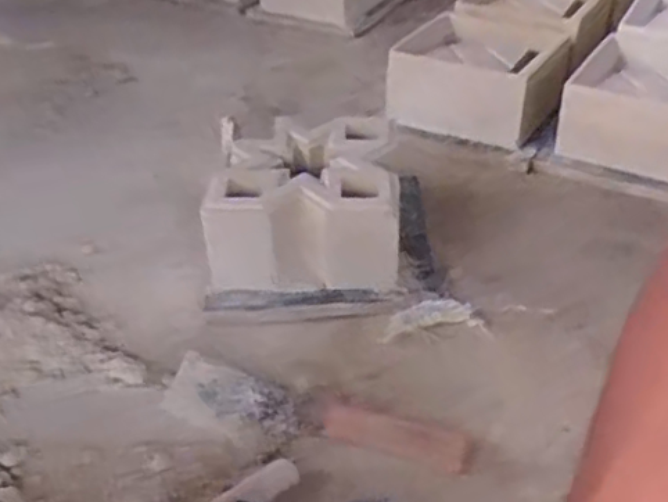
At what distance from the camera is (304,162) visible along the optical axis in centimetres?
89.7

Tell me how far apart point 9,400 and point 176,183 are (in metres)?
0.474

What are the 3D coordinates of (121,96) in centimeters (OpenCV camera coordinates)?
(-32.2, -23.3, 125.3)

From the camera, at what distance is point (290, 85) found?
4.579ft

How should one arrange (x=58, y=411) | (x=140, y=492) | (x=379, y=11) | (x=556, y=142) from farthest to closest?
(x=379, y=11), (x=556, y=142), (x=58, y=411), (x=140, y=492)

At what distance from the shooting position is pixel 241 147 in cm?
89.5

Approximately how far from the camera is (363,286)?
2.845ft

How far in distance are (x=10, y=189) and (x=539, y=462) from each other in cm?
75.9

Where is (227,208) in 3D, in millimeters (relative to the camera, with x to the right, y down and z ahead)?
(-107, -42, 826)

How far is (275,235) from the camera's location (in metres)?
0.846

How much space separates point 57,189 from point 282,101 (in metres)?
0.402

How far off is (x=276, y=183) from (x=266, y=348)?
0.573ft

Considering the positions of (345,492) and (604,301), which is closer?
(345,492)

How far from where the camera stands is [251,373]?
0.768 meters

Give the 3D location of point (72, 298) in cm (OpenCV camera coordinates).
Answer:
(-28.1, 5.2, 87.8)

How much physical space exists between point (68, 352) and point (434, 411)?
360 mm

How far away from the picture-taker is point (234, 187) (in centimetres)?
85.6

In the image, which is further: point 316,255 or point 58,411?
point 316,255

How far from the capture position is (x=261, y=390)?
75.1 cm

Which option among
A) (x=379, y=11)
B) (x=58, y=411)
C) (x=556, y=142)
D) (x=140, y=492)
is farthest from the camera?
(x=379, y=11)

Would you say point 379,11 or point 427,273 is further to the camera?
point 379,11

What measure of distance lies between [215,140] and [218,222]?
0.406 meters

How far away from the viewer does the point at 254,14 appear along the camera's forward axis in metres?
1.577
